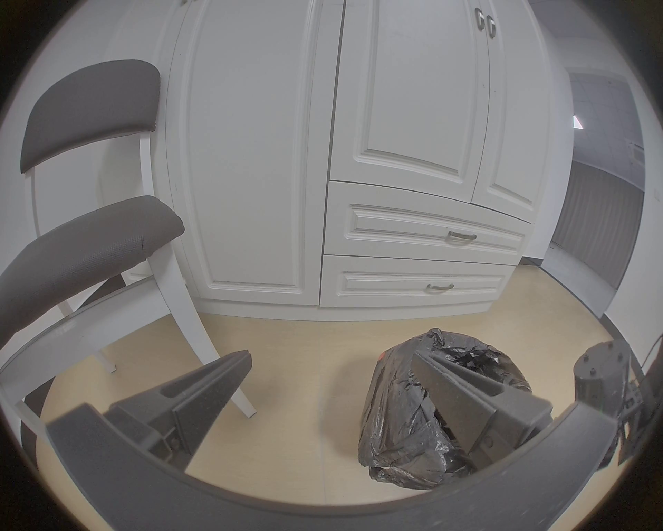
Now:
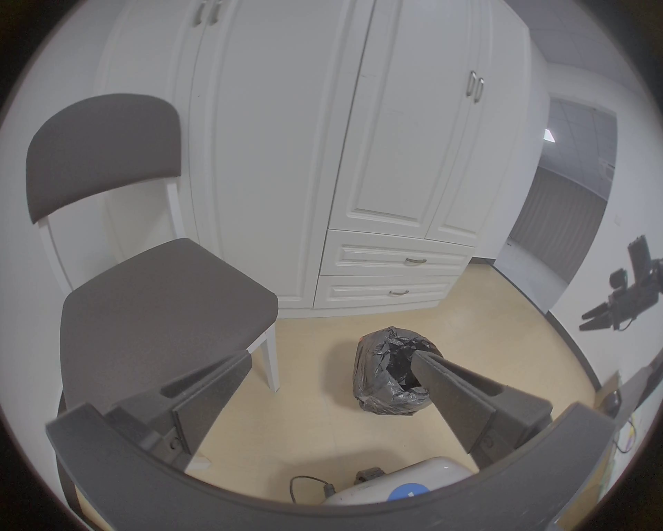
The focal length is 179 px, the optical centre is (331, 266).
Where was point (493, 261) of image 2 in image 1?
[540, 262]
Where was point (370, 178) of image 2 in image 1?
[380, 107]
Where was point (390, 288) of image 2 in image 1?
[428, 281]
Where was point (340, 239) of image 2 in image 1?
[349, 197]
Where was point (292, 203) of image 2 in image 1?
[277, 144]
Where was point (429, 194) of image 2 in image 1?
[467, 135]
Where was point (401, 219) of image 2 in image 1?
[435, 169]
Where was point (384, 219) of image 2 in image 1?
[410, 167]
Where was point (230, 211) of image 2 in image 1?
[203, 165]
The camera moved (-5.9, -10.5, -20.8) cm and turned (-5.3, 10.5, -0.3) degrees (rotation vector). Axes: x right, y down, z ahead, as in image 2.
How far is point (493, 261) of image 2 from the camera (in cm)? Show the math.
In image 1: (540, 262)
Lens distortion: too large to triangulate
Estimated depth ≈ 188.0 cm
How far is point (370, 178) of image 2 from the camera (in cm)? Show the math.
In image 1: (380, 107)
Lens distortion: too large to triangulate
Estimated depth ≈ 48.1 cm
